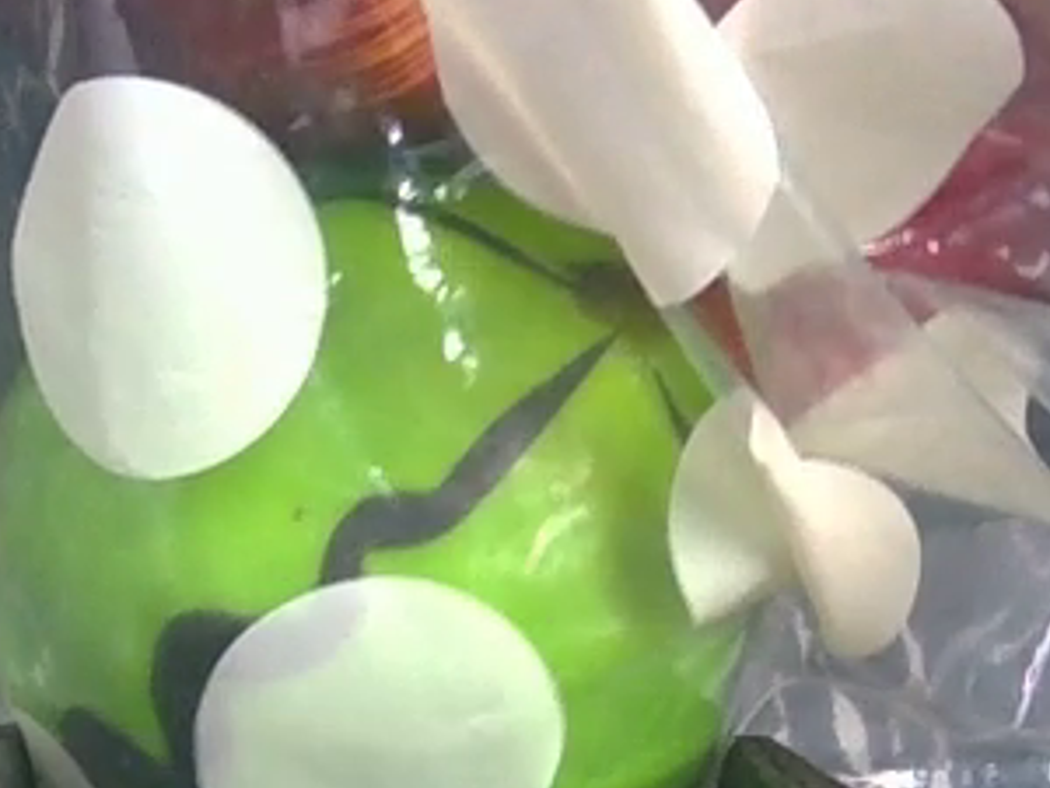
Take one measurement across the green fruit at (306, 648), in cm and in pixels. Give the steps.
Real size ≈ 5.4 cm
Opposite edges: (89, 776), (687, 425)
Apparent size = sqrt((687 - 89)^2 + (776 - 425)^2) = 693 px
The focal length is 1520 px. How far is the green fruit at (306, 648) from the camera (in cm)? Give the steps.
Depth = focal length * real size / apparent size = 1520 * 5.4 / 693 = 11.8 cm
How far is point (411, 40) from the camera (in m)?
0.105
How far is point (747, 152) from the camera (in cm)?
10.2
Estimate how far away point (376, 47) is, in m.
0.106
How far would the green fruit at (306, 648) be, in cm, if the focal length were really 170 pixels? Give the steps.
Depth = focal length * real size / apparent size = 170 * 5.4 / 693 = 1.3 cm
